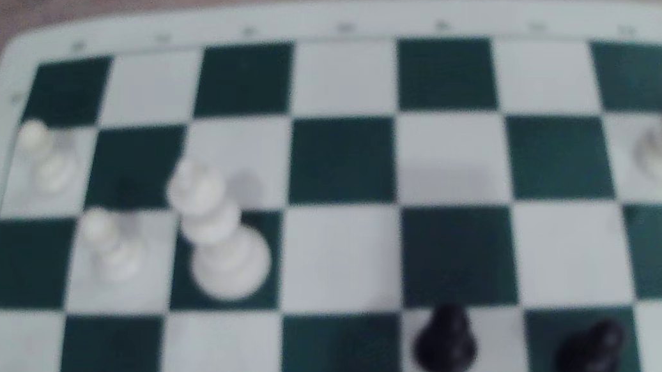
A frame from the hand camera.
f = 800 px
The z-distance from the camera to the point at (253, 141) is 27.7 cm.
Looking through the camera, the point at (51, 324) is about 24.6 cm away.
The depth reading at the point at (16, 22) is 32.7 cm.
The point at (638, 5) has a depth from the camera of 30.3 cm.
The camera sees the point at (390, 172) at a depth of 26.6 cm.
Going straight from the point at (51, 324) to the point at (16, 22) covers 15.6 cm.
